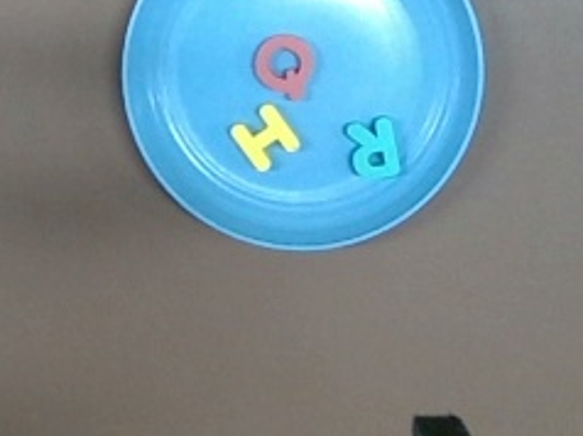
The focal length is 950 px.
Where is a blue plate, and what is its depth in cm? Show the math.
Pixel: (304, 40)
Edge pixels: (123, 72), (483, 72)
Size in pixels = 483 - 123 = 360 px
Physical size: about 19.8 cm
Depth = focal length * physical size / size in pixels = 950 * 19.8 / 360 = 52.2 cm
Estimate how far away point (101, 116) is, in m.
0.56
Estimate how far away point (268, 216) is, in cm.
54.4
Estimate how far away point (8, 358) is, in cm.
59.1
